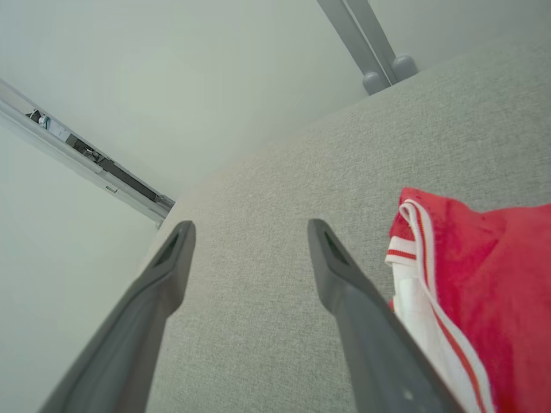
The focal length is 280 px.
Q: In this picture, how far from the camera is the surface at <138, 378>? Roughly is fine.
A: 6cm
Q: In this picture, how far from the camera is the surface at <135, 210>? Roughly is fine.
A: 101cm
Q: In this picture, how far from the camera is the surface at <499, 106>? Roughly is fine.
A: 24cm
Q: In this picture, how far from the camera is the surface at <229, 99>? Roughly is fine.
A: 80cm
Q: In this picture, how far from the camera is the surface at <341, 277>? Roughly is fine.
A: 8cm
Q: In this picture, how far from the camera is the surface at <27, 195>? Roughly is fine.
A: 79cm
